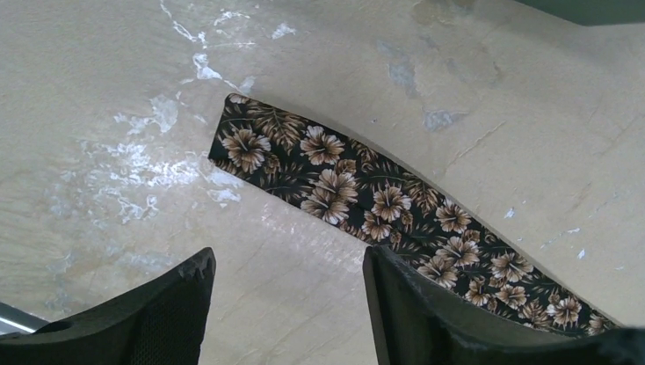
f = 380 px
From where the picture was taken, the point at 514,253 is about 10.4 in away.
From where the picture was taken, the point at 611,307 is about 11.6 in away.
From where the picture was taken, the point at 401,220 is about 9.7 in away.
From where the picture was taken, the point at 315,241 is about 9.8 in away.
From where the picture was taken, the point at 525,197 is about 10.2 in away.
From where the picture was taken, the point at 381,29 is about 8.6 in away.
